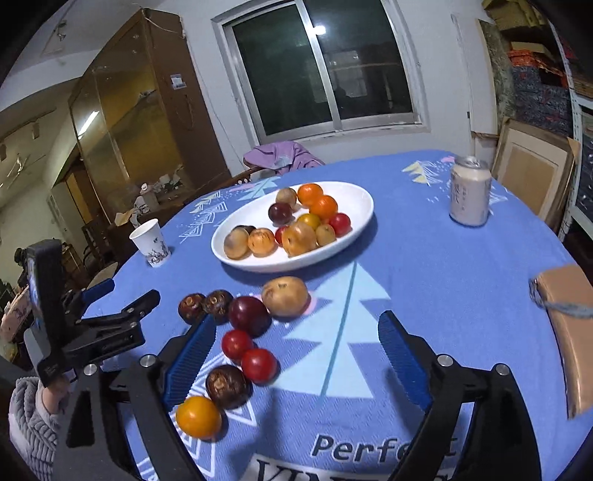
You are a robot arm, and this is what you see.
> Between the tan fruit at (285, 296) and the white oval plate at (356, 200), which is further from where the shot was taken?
The white oval plate.
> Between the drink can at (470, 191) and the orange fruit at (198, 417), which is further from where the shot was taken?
The drink can.
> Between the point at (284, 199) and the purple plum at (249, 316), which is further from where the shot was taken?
The point at (284, 199).
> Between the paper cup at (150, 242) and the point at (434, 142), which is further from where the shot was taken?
The point at (434, 142).
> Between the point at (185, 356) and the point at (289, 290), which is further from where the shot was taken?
The point at (289, 290).
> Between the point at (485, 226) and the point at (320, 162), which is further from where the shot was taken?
The point at (320, 162).
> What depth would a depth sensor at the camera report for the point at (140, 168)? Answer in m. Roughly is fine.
1.28 m.
